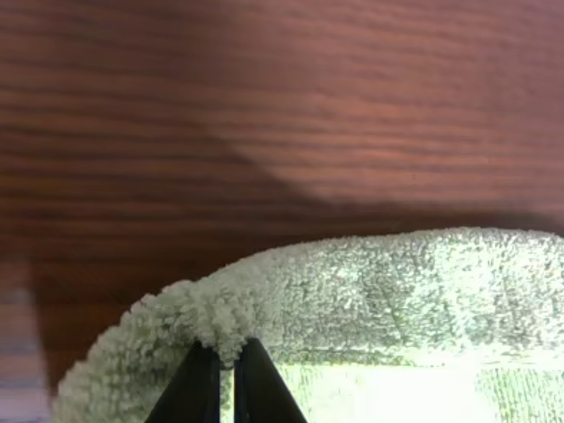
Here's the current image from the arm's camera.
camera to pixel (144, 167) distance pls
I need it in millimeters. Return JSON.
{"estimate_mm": 130}
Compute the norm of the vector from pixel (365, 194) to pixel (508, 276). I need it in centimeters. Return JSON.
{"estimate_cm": 5.8}
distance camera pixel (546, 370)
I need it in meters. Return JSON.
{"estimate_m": 0.194}
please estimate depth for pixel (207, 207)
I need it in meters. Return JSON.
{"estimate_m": 0.141}
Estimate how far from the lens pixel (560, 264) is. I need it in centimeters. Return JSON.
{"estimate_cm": 18.4}
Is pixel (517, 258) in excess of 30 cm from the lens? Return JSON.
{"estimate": false}
